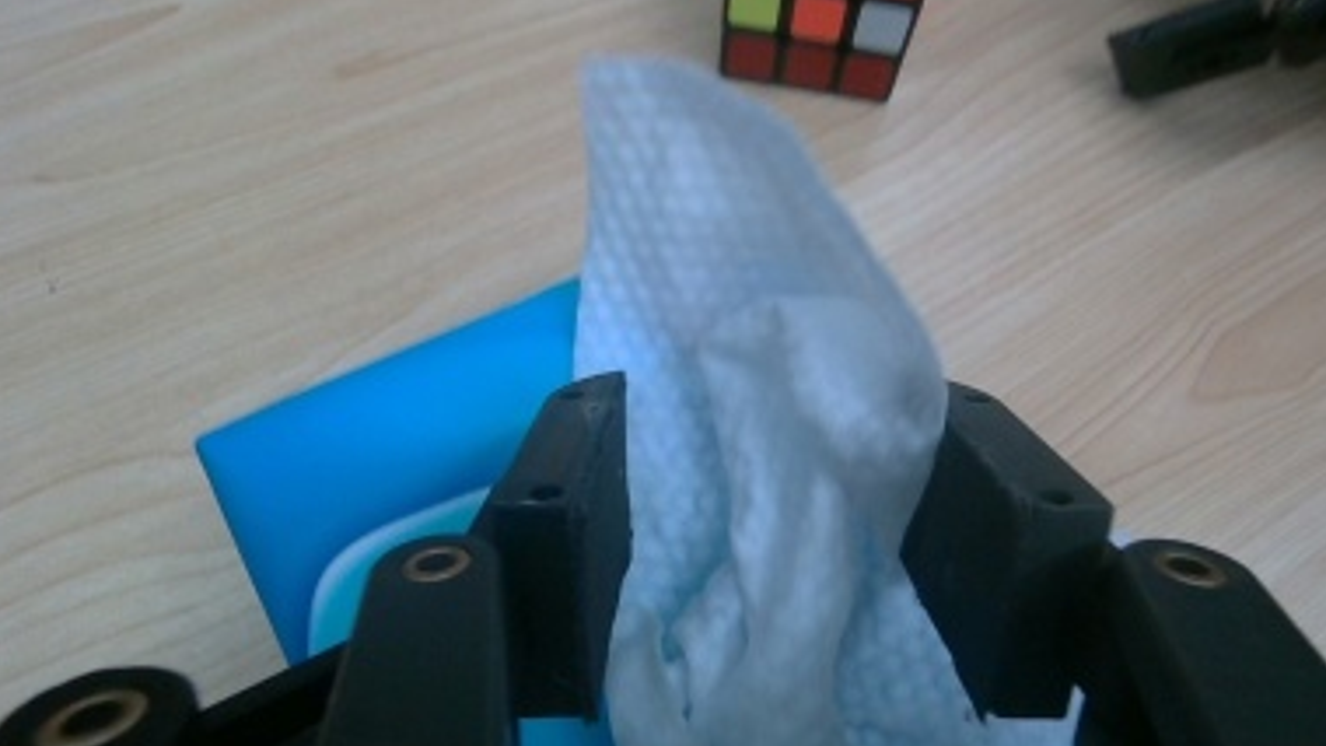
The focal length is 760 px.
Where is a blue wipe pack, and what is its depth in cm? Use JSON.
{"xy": [348, 460], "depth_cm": 11.9}
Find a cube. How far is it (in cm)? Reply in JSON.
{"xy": [813, 40], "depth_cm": 22.5}
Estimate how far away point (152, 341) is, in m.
0.20
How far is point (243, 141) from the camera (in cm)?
23.0
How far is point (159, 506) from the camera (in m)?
0.19
